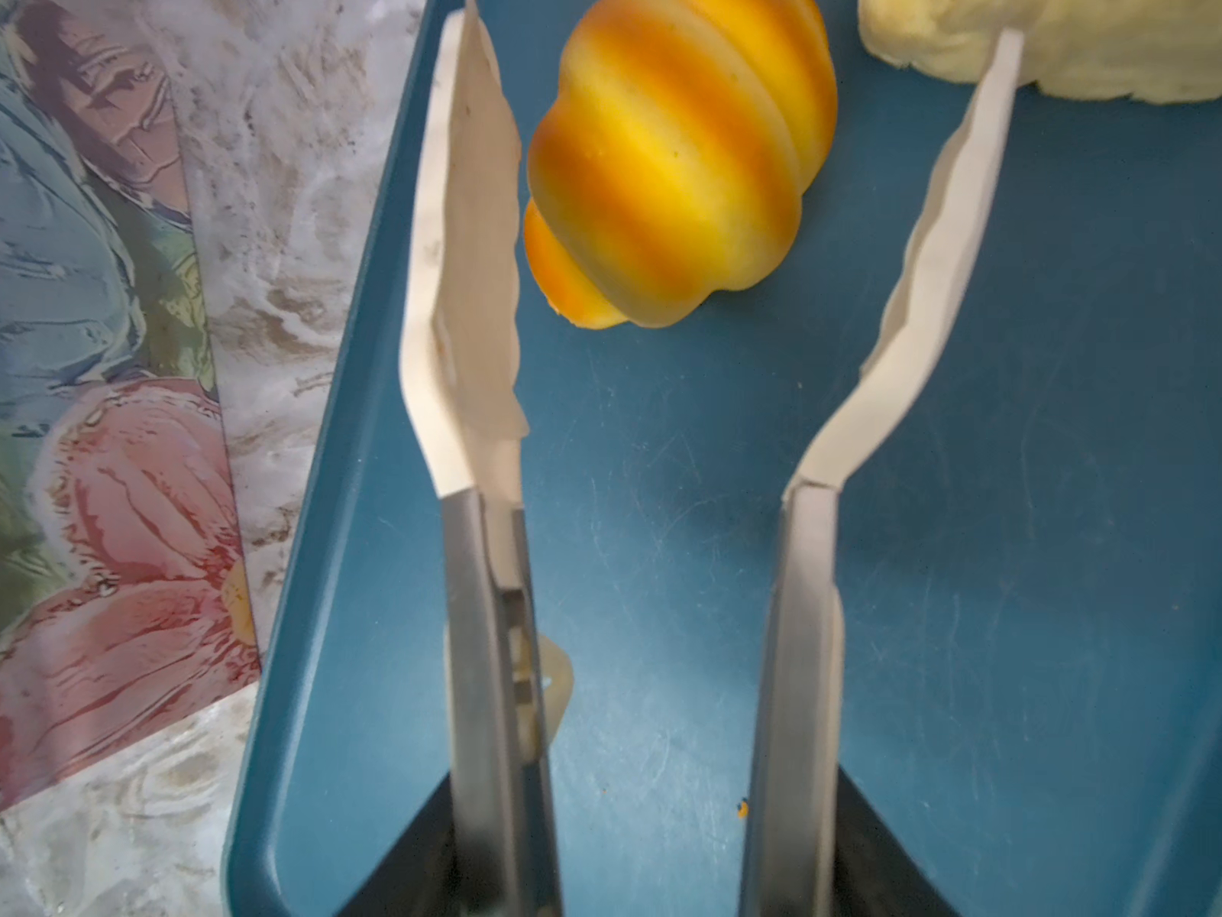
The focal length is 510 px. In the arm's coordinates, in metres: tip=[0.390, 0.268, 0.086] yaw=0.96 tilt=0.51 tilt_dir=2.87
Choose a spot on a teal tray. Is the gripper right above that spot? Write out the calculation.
Teal tray: pixel (1111, 513)
Where the gripper would land: (685, 641)
Offset right in the image ≈ 0.113 m
Offset up in the image ≈ 0.038 m
Image right, in the arm's axes = (cos(yaw), sin(yaw)) = (cos(0.96), sin(0.96)) = (0.574, 0.819)
Image up, in the arm's axes = (-sin(yaw), cos(yaw)) = (-0.819, 0.574)
Move = offset right × image right + offset up × image up = 0.113 × (0.574, 0.819) + 0.038 × (-0.819, 0.574) = (0.034, 0.114) m
New position = tip + move = (0.390, 0.268) + (0.034, 0.114) = (0.424, 0.382) m
Length of the move = √(0.034² + 0.114²) = 0.119 m
Lined up (within 0.02 m)? 0.119 ≥ 0.02, so no
